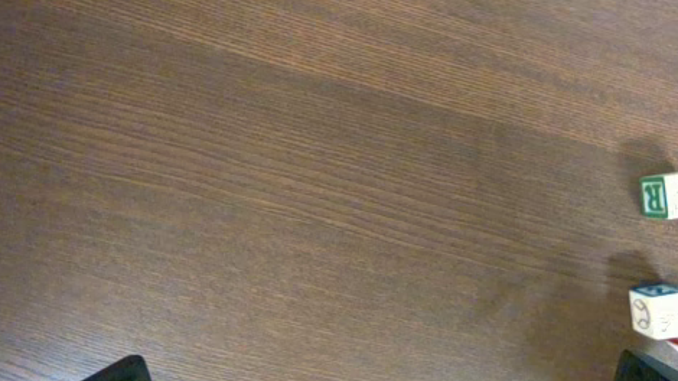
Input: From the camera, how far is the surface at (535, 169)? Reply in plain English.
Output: Roughly 334 millimetres from the viewpoint.
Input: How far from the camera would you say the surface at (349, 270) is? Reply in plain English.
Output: That's 337 millimetres.
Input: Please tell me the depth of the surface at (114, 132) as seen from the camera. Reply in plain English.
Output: Depth: 348 millimetres.
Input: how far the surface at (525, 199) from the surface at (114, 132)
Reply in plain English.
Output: Just about 298 millimetres.
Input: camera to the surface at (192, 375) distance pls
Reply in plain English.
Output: The surface at (192, 375) sits about 340 millimetres away.
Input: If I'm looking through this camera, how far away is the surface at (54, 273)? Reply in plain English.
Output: Close to 346 millimetres.
